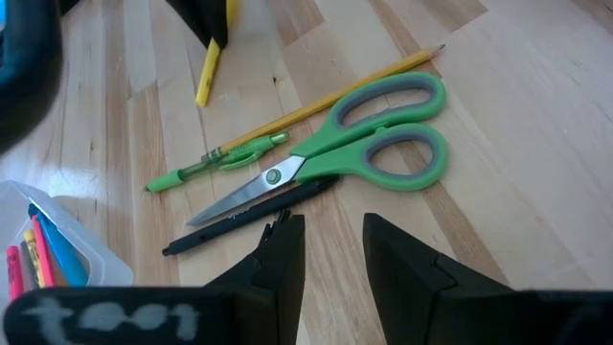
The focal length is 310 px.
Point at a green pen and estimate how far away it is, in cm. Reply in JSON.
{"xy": [215, 165], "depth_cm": 23.9}
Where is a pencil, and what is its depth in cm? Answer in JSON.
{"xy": [326, 101], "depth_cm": 21.4}
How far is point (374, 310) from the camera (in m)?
0.162
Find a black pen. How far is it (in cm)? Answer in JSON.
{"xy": [249, 216], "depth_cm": 20.7}
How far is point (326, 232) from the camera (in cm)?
18.7
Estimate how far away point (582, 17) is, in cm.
16.4
